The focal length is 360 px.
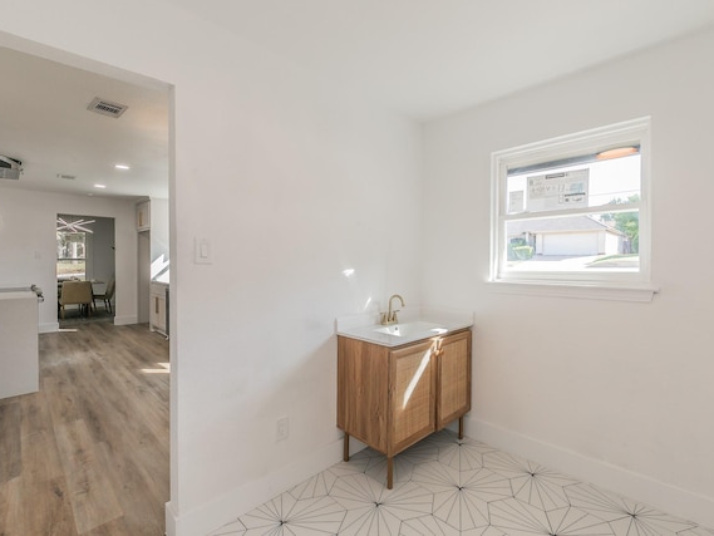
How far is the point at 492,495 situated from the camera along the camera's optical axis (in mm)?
2009

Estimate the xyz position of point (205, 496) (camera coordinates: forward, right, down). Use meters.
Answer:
(1.77, -0.73, 1.10)

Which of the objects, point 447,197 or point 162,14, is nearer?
point 162,14

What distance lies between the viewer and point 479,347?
8.67 feet

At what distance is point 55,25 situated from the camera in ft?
4.53

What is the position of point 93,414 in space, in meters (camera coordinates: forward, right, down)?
(3.15, -2.23, 1.25)

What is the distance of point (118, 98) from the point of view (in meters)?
2.60

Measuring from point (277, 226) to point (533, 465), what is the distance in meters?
2.20

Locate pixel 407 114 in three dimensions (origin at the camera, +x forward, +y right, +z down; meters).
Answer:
(2.82, 0.39, -1.19)

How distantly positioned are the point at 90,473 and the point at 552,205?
339cm

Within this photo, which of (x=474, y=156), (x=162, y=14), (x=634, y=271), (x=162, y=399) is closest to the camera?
(x=162, y=14)

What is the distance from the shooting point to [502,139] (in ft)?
8.22

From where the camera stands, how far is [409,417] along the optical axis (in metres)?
2.17

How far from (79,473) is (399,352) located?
6.94ft

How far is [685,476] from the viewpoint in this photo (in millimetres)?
1810

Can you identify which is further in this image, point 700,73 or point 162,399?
point 162,399

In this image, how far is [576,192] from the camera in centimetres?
228

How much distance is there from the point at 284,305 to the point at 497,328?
1497 mm

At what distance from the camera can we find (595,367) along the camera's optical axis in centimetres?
211

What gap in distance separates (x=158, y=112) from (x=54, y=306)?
18.2 ft

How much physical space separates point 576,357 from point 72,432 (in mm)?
3654

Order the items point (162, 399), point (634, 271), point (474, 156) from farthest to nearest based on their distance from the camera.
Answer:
point (162, 399)
point (474, 156)
point (634, 271)

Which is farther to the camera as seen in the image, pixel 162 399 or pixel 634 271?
pixel 162 399
